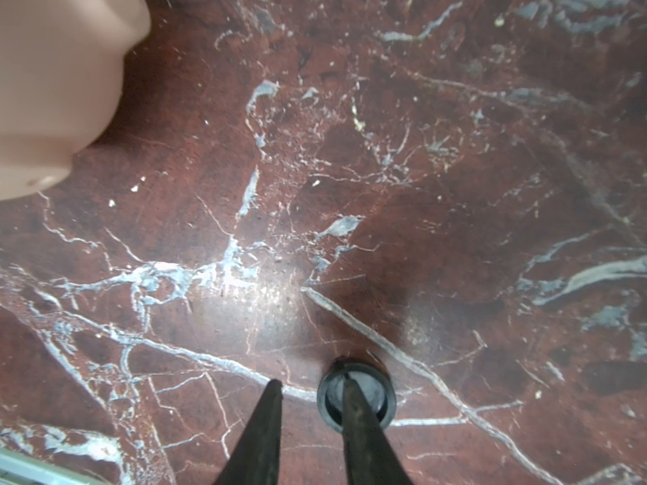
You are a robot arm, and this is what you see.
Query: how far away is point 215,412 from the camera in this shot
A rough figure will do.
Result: Around 14 centimetres.
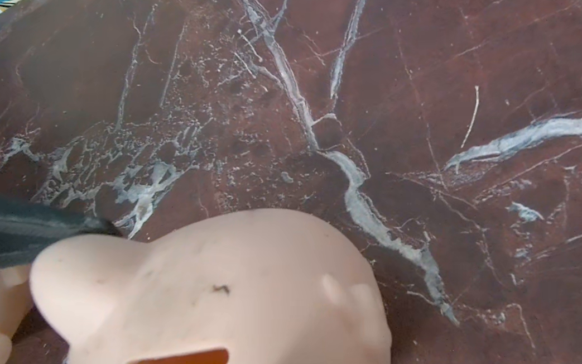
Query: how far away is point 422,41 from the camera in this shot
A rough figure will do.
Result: Around 22 centimetres.
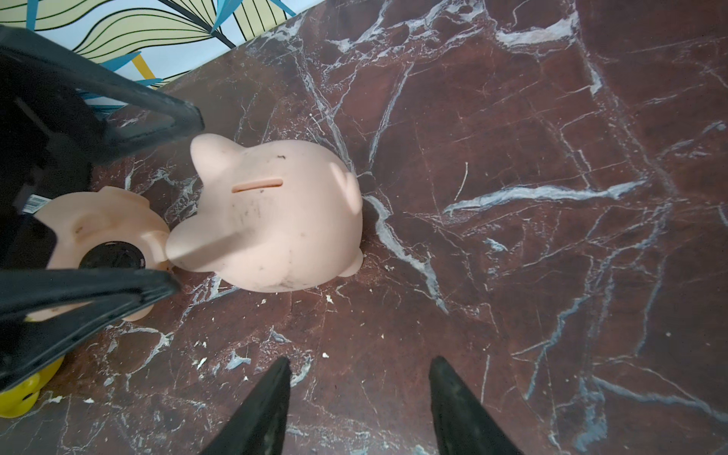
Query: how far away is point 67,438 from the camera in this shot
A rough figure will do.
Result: Around 26 centimetres.
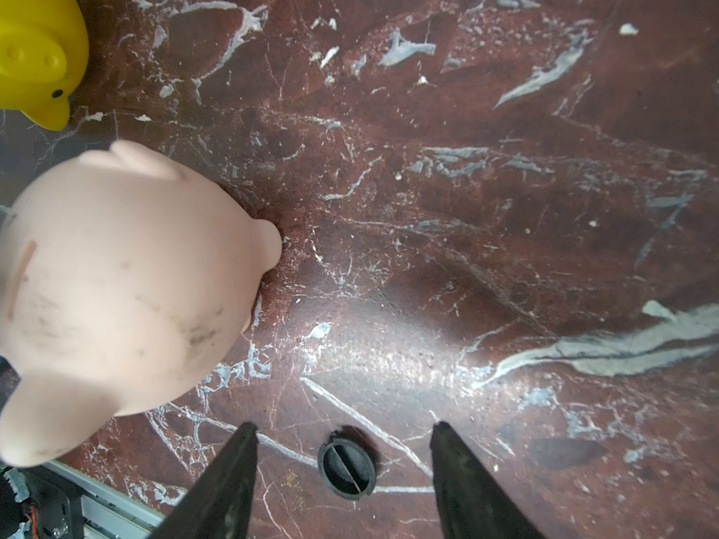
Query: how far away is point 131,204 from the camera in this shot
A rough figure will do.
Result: Around 11 centimetres.
